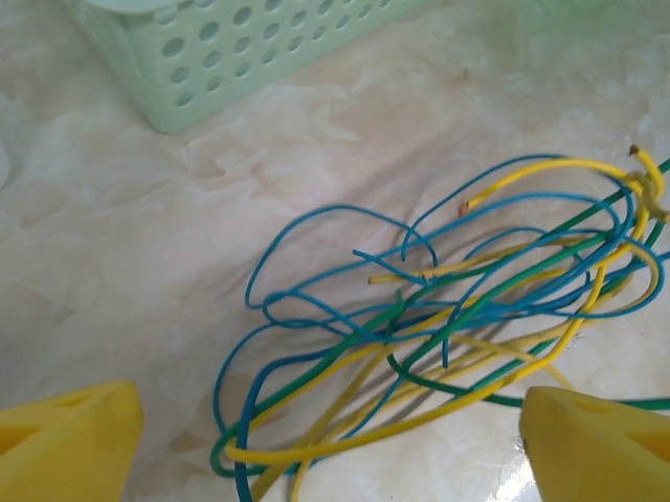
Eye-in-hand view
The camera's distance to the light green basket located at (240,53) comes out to 17.4 centimetres.
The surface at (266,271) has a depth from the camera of 18.1 centimetres.
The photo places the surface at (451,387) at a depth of 17.3 centimetres.
